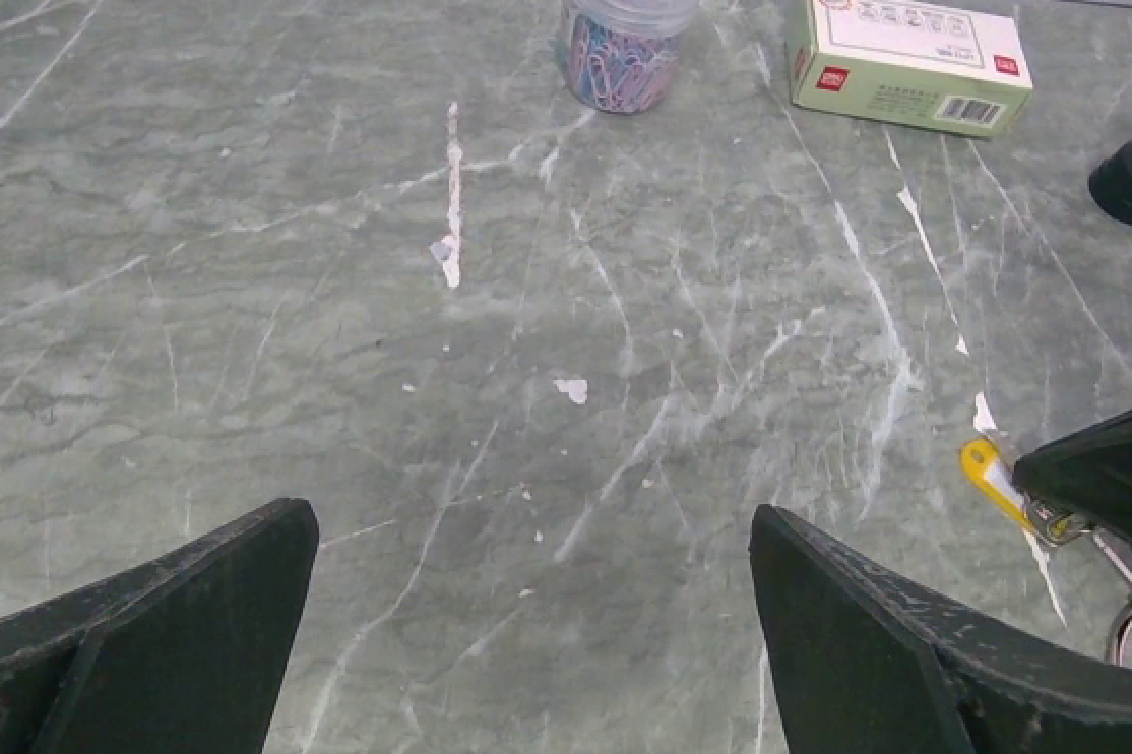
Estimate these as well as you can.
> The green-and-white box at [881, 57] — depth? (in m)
0.379
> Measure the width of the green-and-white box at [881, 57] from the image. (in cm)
5.9
